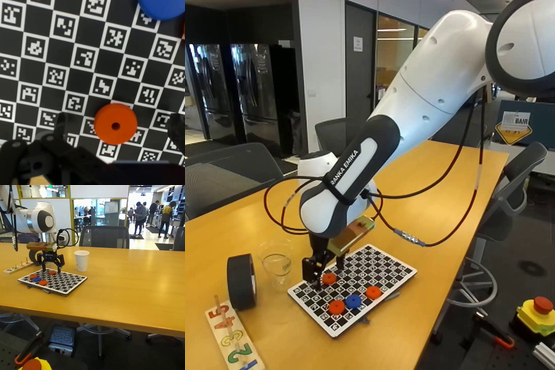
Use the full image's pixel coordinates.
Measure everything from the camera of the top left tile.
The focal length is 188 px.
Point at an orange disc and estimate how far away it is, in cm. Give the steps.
Position in the image: (115, 135)
Edges: (93, 124), (137, 124)
Apparent span = 137 − 93 = 44 px
True span ≈ 3.6 cm
Depth = focal length × true span / apparent span = 188 × 3.6 / 44 = 15.4 cm
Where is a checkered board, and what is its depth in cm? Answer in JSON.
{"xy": [61, 54], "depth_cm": 15.0}
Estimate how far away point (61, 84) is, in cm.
15.8
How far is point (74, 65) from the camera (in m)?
0.152
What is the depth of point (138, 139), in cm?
17.4
